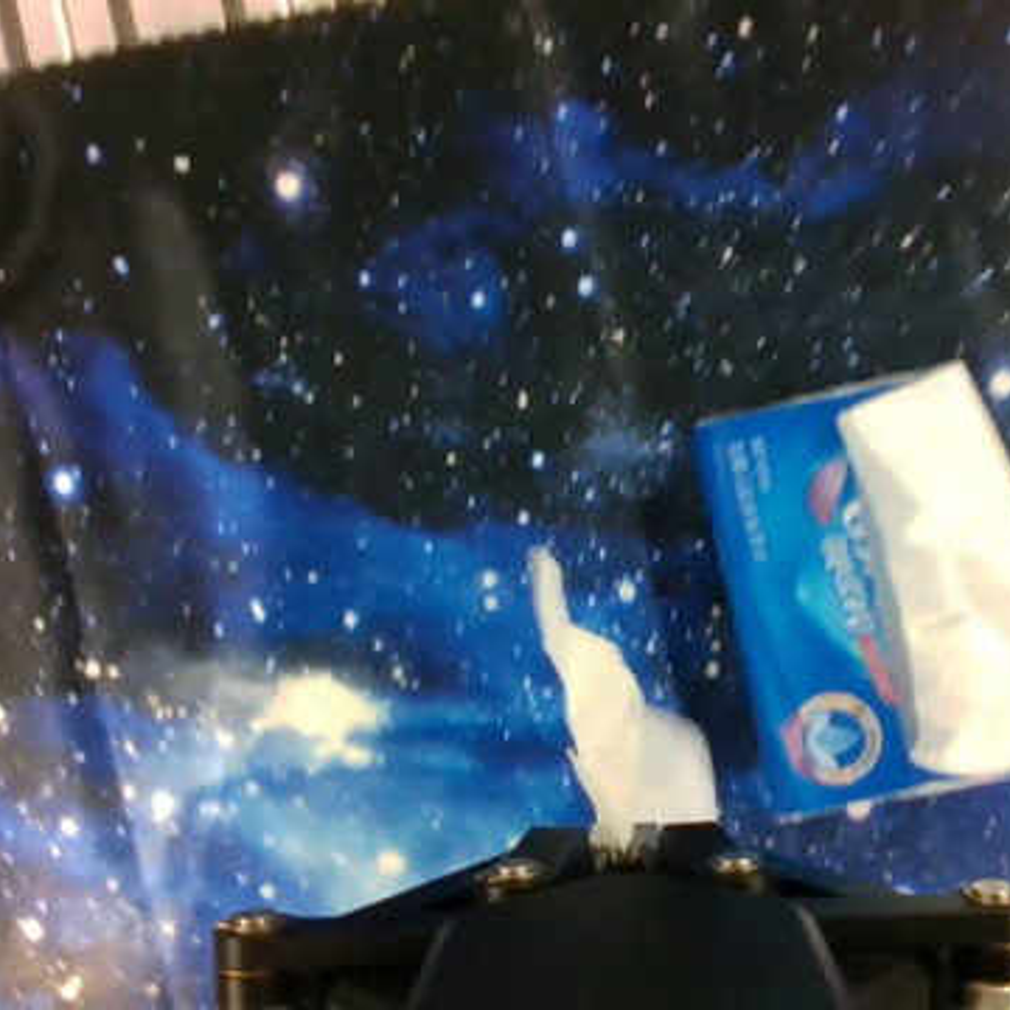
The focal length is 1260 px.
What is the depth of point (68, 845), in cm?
46.7
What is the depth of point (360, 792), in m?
0.467
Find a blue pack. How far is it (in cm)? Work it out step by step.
Location: (781, 495)
Opposite edges: (791, 402), (857, 798)
Size in pixels = sqrt((857 - 791)**2 + (798 - 402)**2) = 401 px
Real size ~ 13.3 cm
Depth = focal length * real size / size in pixels = 1260 * 13.3 / 401 = 41.8 cm
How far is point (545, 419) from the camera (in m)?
0.461
